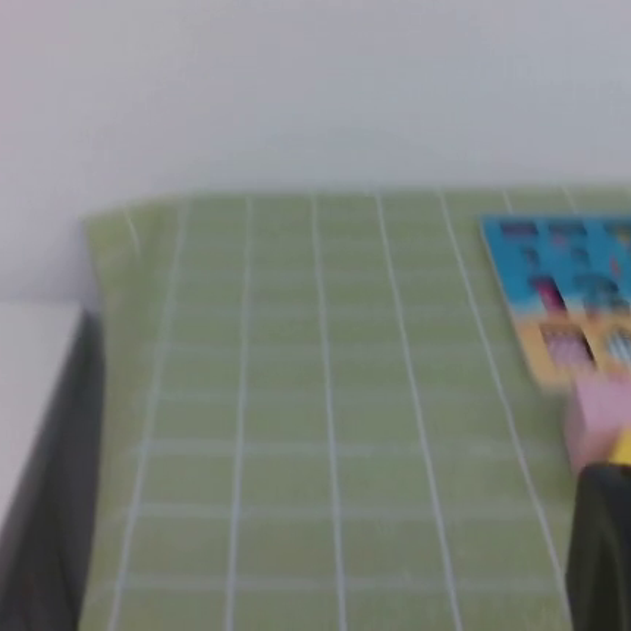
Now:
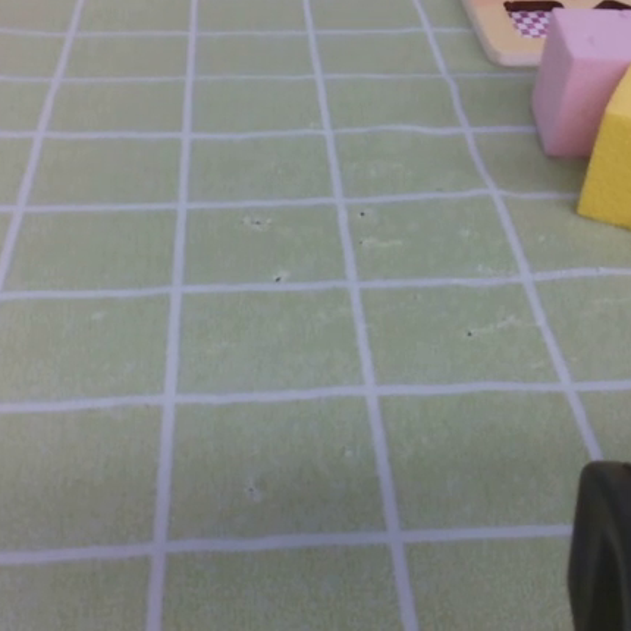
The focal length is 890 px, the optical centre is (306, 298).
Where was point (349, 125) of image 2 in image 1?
[439, 443]
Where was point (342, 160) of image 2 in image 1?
[436, 476]
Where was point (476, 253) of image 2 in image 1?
[527, 558]
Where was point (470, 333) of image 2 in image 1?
[525, 624]
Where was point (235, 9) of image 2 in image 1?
[352, 329]
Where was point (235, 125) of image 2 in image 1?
[363, 442]
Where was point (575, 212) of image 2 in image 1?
hidden
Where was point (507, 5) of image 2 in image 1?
[542, 327]
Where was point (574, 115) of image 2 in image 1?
[590, 454]
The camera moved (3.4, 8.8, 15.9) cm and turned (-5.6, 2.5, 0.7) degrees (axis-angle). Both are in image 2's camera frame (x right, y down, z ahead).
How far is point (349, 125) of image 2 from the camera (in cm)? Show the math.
Same point in image 1: (439, 443)
Lens distortion: small
Without the rotation = (439, 443) rotated by (5.6, -2.5, -0.7) degrees = (399, 353)
Parallax in y = 353 − 125 = 228 px
Pixels from centre = 353 − 298 = 55 px
Depth = (focal length × move down − pixels from centre × move ahead) ÷ parallax = (890 × 8.8 − 55 × 15.9) ÷ 228 = (7832 − 874.5) ÷ 228 = 6957.5 ÷ 228 = 30.5 cm
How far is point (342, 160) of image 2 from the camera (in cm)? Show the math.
Same point in image 1: (436, 476)
Lens distortion: small
Without the rotation = (436, 476) rotated by (5.6, -2.5, -0.7) degrees = (397, 385)
Parallax in y = 385 − 160 = 225 px
Pixels from centre = 385 − 298 = 87 px
Depth = (focal length × move down − pixels from centre × move ahead) ÷ parallax = (890 × 8.8 − 87 × 15.9) ÷ 225 = (7832 − 1383.3) ÷ 225 = 6448.7 ÷ 225 = 28.7 cm
